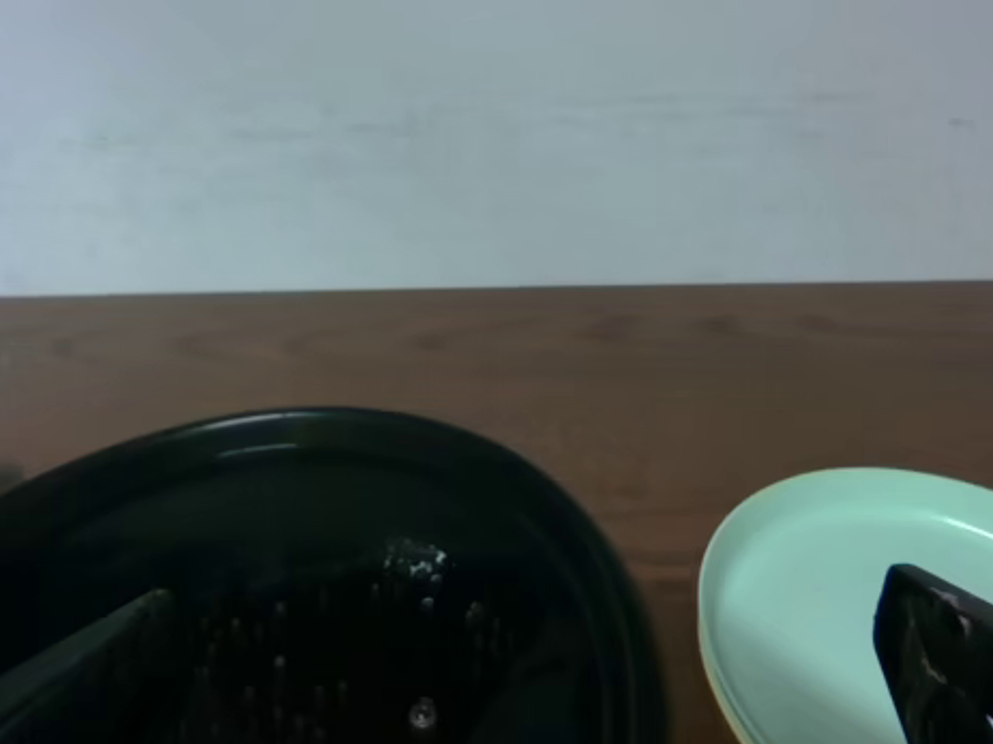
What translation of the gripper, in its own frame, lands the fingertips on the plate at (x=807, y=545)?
5.2in right, 5.0in down and 7.2in forward
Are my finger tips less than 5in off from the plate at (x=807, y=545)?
no
